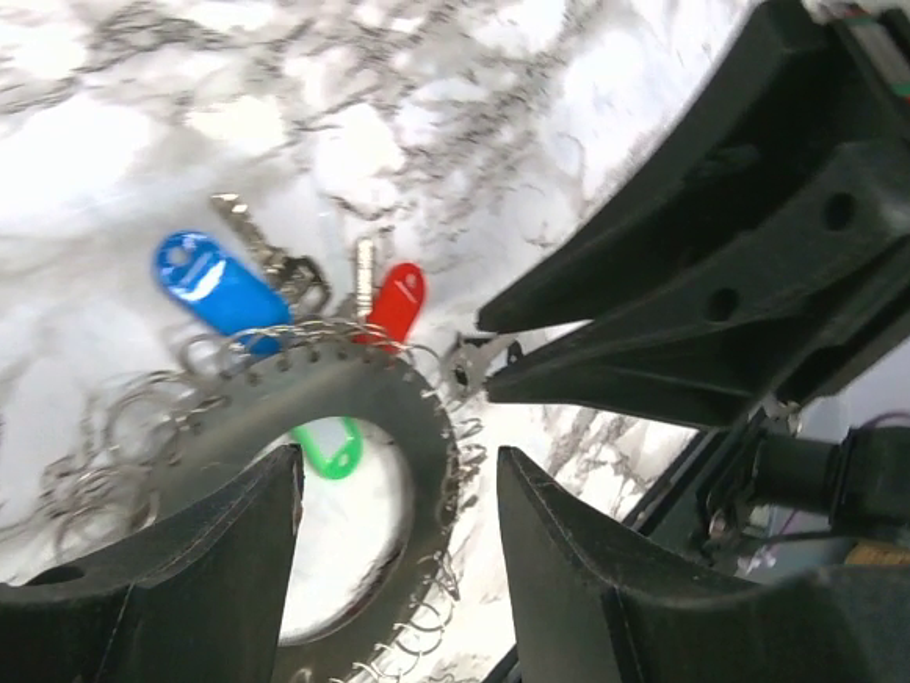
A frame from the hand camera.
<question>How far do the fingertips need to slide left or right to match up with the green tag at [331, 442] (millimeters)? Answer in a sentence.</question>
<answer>Taken left-right from the claw, the green tag at [331, 442] is located 29 millimeters to the left.</answer>
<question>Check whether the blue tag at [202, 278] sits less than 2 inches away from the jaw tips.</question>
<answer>no</answer>
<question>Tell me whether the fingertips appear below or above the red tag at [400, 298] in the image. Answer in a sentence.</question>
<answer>The fingertips appear below the red tag at [400, 298] in the image.</answer>
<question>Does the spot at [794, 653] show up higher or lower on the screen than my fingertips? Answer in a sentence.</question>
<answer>The spot at [794, 653] is lower in the image.</answer>
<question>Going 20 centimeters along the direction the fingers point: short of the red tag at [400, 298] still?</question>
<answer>no</answer>
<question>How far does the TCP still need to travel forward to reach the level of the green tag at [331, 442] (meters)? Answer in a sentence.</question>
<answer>The along-axis distance from the fingertips to the green tag at [331, 442] works out to 0.051 meters.</answer>
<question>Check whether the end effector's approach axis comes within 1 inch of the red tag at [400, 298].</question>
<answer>no</answer>
